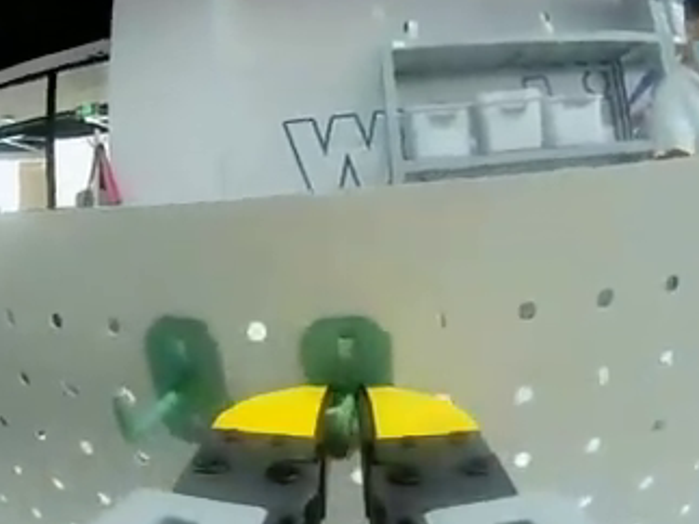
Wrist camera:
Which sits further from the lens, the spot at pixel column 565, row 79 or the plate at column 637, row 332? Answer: spot at pixel column 565, row 79
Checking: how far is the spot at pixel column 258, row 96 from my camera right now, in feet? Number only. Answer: 8.4
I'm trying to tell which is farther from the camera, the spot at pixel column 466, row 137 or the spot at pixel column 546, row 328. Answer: spot at pixel column 466, row 137
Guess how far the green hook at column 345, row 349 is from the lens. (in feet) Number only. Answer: 0.4
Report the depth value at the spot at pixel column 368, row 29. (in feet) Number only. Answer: 8.1
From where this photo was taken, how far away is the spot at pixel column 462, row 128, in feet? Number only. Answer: 6.3
